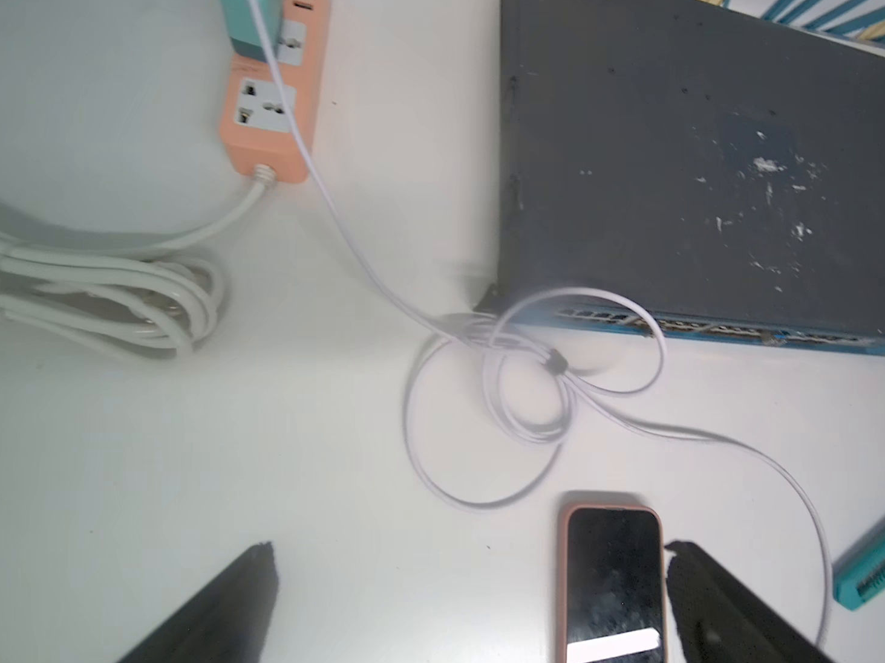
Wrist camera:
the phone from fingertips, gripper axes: right by 8.9cm, down by 19.9cm, forward by 8.0cm
